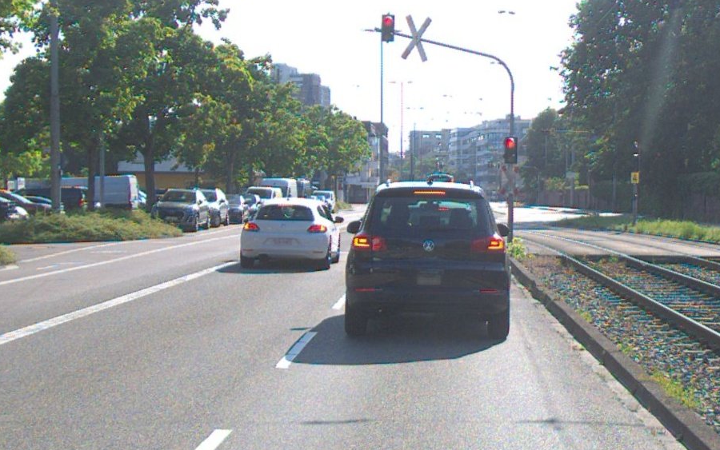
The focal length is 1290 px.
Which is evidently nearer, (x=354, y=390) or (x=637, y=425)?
(x=637, y=425)

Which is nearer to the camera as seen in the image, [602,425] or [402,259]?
[602,425]

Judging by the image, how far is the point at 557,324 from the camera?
15738mm

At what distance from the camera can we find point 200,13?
2341 inches

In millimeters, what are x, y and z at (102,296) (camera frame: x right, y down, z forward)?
(-3650, 962, 18932)

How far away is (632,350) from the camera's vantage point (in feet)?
41.2

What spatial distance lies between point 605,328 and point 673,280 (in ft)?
30.8

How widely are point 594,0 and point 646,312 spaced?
6296 centimetres

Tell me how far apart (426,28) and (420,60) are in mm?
881

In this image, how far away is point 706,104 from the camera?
72.6 meters

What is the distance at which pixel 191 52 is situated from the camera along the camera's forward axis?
57.6m

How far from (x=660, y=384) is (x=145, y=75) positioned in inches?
1638

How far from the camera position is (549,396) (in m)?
9.88

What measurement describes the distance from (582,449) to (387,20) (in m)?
29.7

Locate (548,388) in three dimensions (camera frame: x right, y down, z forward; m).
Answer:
(1.52, 1.26, 10.36)

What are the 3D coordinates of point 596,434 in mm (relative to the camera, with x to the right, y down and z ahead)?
(1524, 1292, 8265)

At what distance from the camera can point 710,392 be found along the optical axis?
10092 mm

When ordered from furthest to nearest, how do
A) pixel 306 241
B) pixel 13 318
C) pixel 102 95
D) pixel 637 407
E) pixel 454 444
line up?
pixel 102 95
pixel 306 241
pixel 13 318
pixel 637 407
pixel 454 444

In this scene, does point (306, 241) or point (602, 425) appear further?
point (306, 241)

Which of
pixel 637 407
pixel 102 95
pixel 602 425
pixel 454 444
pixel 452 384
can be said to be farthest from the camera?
pixel 102 95

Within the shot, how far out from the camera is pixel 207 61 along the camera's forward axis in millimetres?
61797

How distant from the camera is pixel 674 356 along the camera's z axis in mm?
12559

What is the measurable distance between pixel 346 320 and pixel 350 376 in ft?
15.7
